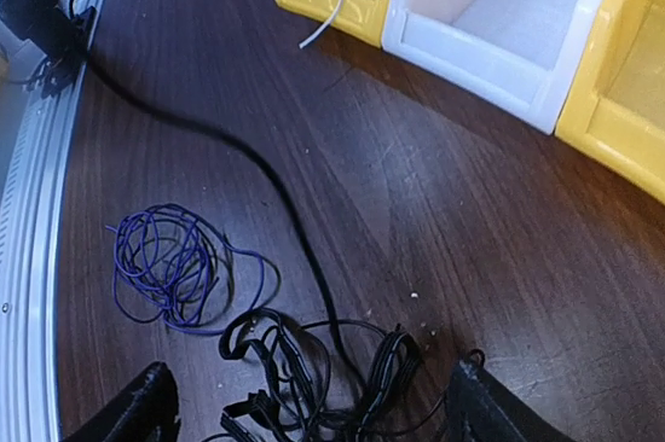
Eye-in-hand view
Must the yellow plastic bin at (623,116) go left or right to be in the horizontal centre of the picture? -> left
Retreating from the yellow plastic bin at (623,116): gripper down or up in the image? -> down
